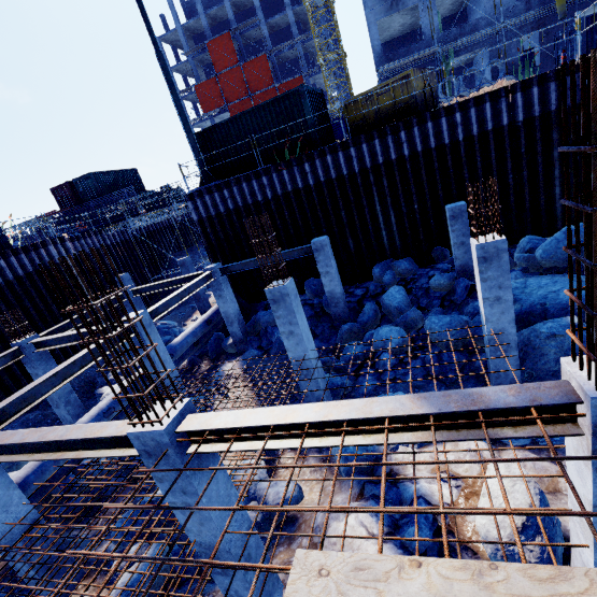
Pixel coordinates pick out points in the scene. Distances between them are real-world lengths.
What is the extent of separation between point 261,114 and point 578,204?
15.6 m

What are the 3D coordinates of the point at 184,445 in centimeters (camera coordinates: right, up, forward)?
(-147, -192, 453)

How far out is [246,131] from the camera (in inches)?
636

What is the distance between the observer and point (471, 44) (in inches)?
933

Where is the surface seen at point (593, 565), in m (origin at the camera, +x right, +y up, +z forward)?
(3.04, -2.75, 3.37)

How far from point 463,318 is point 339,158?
322 inches

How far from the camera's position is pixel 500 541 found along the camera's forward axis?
368 cm

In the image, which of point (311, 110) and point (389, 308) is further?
point (311, 110)

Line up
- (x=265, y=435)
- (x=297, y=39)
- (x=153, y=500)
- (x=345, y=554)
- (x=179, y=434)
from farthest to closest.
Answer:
(x=297, y=39), (x=153, y=500), (x=179, y=434), (x=265, y=435), (x=345, y=554)

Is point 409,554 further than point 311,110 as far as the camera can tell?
No

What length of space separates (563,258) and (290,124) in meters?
11.7

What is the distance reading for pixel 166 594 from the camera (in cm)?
444

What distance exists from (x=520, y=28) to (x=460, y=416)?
99.4ft

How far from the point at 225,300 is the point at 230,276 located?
2636 millimetres

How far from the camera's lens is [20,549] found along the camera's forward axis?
264 inches

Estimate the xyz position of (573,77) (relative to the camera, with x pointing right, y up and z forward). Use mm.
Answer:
(1860, 1486, 2256)

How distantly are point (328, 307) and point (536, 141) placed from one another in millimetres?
9765

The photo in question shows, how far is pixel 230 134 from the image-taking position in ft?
54.3

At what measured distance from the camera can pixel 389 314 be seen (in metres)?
13.1

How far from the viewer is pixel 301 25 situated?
51.4 m

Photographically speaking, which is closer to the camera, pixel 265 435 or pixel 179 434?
pixel 265 435

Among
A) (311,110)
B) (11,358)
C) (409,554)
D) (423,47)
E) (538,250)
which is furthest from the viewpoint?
(423,47)

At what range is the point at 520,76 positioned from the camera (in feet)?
74.2
